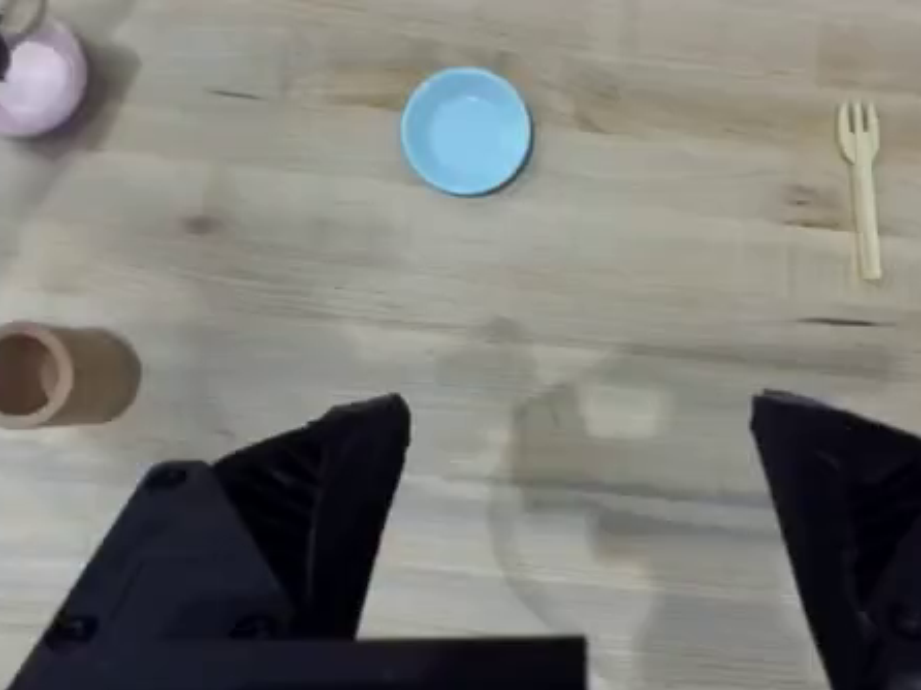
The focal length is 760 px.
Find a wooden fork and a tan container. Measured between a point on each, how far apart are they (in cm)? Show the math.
Wooden fork: pixel (864, 184), depth: about 47.7 cm
Tan container: pixel (48, 372), depth: about 44.0 cm
Difference in the image plane: about 50.4 cm
Depth difference = 47.7 - 44.0 = 3.7 cm
Distance = sqrt(difference in the image plane^2 + depth difference^2) = sqrt(50.4^2 + 3.7^2) = 50.5 cm
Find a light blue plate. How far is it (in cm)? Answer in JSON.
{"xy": [463, 131], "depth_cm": 47.0}
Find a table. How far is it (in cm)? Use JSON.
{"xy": [626, 269], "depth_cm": 47.5}
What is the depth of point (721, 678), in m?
0.47
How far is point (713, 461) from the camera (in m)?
0.47
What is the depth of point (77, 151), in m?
0.47
